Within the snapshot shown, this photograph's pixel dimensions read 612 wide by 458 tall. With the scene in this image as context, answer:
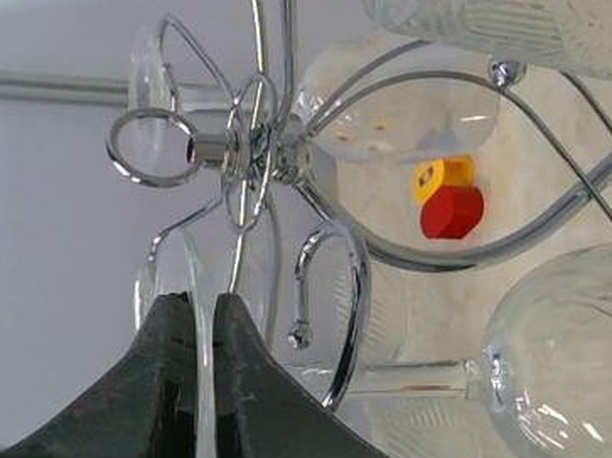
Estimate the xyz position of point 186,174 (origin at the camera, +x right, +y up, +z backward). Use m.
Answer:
(-0.041, 0.019, -0.246)

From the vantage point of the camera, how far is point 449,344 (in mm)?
735

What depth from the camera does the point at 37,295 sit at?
2.917ft

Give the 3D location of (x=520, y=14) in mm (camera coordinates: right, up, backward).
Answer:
(53, 54, -187)

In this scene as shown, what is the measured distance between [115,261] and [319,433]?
2.933 ft

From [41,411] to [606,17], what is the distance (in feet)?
2.693

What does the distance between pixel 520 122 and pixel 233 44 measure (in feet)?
1.381

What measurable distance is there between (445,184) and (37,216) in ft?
1.725

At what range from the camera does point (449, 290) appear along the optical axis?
2.437ft

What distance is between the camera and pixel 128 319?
92.4 cm

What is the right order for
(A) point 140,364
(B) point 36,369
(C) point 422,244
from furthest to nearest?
1. (B) point 36,369
2. (C) point 422,244
3. (A) point 140,364

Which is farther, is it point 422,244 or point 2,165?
point 2,165

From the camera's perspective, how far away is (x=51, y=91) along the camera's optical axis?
946mm

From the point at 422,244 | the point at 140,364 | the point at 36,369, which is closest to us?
the point at 140,364

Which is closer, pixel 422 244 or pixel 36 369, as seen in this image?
pixel 422 244

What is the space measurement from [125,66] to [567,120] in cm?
58.3

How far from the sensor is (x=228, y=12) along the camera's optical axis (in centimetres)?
85.4

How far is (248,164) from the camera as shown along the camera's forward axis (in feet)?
0.814

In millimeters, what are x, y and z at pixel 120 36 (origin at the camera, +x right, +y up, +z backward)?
(-230, 238, -874)

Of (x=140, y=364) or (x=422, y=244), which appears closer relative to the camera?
(x=140, y=364)

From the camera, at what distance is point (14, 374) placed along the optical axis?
2.804 feet

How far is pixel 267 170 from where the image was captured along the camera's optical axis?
0.244 metres

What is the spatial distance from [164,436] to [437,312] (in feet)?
2.301
